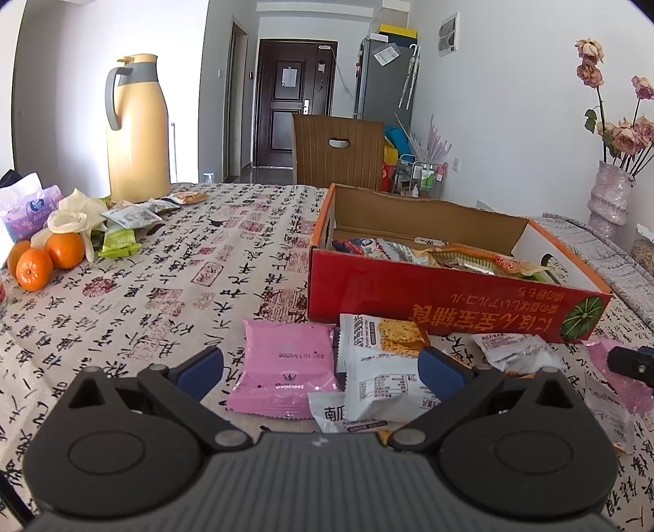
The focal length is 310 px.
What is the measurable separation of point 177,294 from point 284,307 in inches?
4.20

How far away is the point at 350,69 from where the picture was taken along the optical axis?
3741 mm

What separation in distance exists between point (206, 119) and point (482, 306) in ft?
9.562

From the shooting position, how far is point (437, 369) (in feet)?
0.371

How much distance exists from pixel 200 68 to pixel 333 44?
254.0cm

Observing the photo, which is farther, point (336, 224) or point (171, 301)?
point (336, 224)

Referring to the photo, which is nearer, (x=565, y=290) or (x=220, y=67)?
(x=565, y=290)

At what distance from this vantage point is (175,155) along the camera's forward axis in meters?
2.371

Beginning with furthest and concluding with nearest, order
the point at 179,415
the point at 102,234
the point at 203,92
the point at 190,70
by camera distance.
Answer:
1. the point at 203,92
2. the point at 190,70
3. the point at 102,234
4. the point at 179,415

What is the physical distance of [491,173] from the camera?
4.426 feet

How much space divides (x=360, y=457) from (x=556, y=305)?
0.890 ft

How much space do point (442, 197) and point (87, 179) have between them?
332.2 centimetres

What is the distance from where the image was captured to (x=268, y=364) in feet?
0.613

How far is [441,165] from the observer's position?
6.280ft

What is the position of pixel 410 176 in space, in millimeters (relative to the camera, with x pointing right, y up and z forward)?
(614, 673, 1971)

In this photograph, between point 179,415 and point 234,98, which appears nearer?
point 179,415

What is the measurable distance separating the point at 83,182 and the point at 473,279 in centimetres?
353.6

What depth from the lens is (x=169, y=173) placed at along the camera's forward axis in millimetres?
562

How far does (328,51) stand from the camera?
3.611 m

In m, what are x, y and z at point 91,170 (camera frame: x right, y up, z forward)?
(-2.336, 1.054, 2.332)

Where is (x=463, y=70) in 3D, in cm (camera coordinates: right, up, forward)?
(93.1, 133.2, 151.2)

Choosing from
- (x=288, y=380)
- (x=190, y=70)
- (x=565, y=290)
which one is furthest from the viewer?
(x=190, y=70)

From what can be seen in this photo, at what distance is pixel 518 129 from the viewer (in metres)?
1.071
